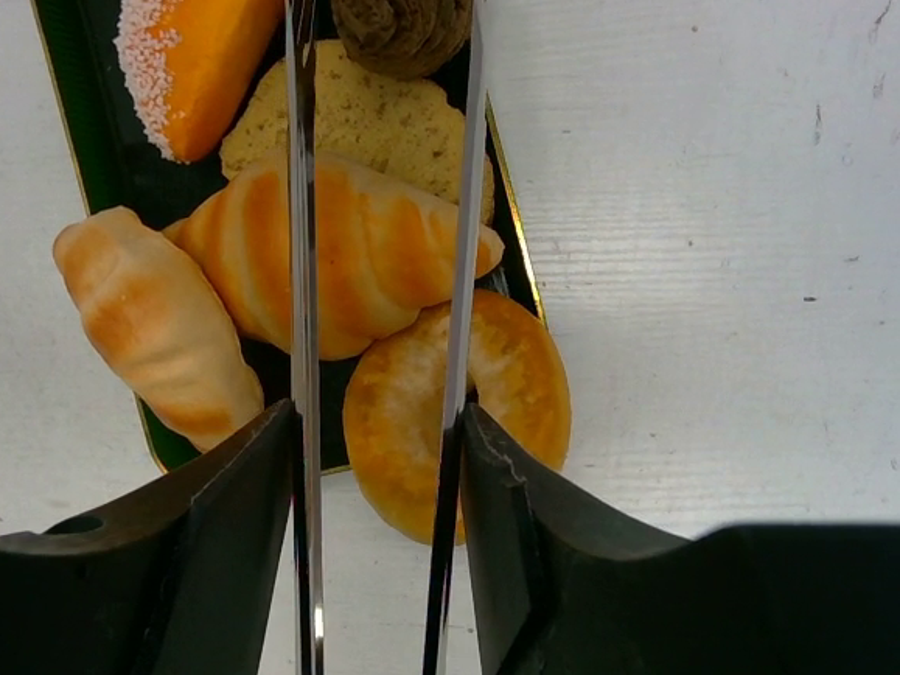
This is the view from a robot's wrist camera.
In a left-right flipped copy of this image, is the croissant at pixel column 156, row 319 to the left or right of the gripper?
right
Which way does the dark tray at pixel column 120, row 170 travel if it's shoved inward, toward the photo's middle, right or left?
right
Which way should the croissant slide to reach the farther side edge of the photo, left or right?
right
